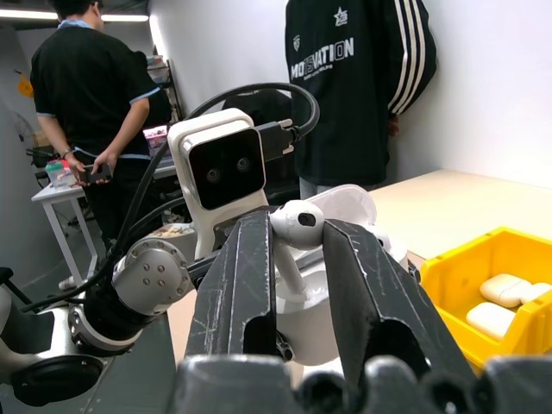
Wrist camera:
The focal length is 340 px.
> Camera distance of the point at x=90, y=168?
50.5 inches
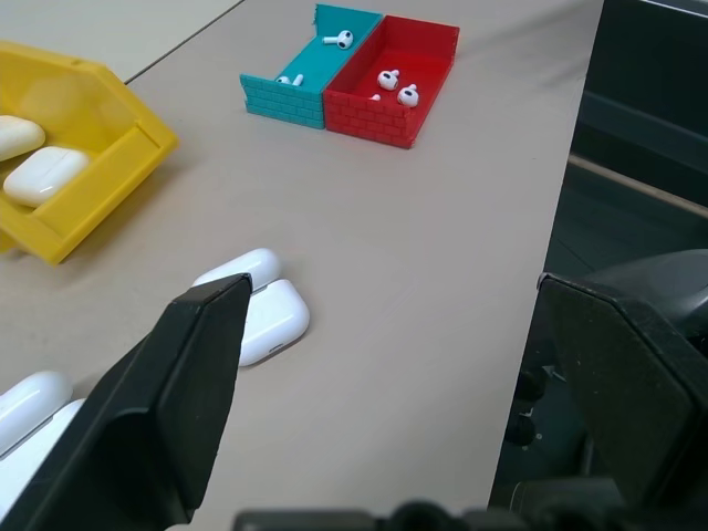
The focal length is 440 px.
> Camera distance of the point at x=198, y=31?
17.3 inches
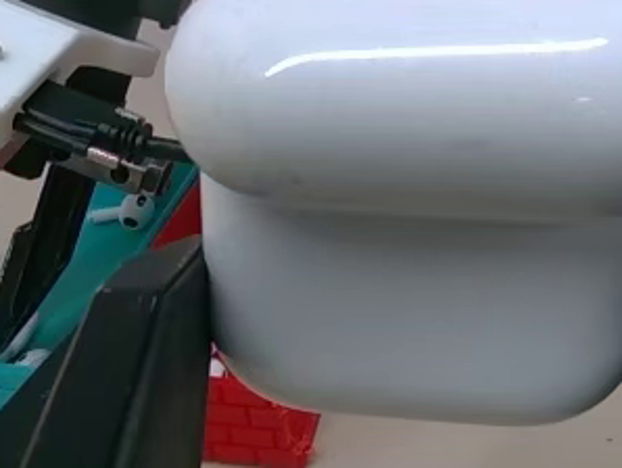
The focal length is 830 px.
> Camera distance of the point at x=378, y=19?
2.9 inches
